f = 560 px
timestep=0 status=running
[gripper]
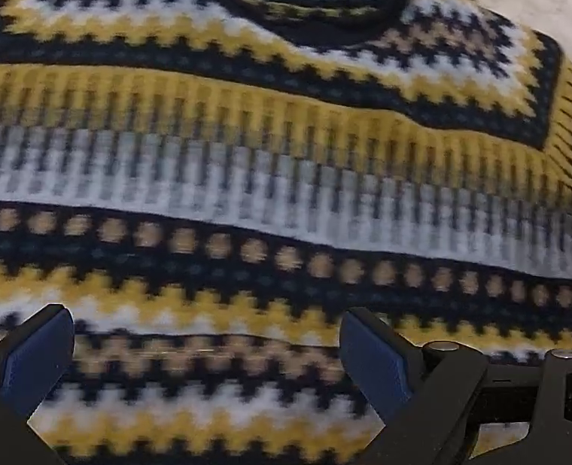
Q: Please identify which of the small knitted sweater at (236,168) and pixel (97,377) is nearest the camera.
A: pixel (97,377)
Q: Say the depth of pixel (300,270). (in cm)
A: approx. 27.0 cm
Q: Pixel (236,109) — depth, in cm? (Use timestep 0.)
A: approx. 29.1 cm
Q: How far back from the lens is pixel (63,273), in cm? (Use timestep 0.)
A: approx. 23.5 cm
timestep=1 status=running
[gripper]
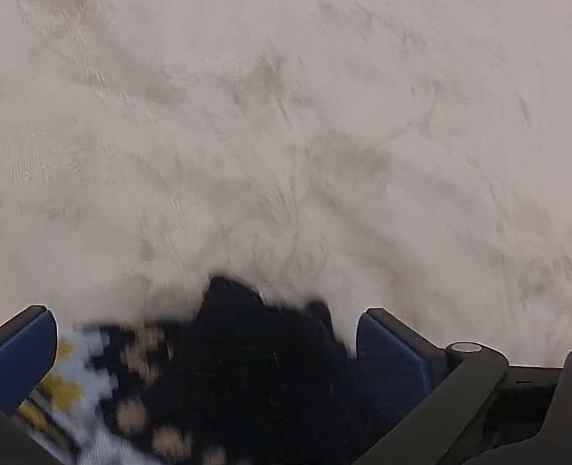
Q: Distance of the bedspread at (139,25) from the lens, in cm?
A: approx. 26.5 cm
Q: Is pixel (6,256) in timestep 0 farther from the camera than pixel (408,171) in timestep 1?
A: no
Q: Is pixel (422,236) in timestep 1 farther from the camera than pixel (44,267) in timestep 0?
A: yes
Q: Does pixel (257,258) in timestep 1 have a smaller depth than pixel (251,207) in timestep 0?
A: yes
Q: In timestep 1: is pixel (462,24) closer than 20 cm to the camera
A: no
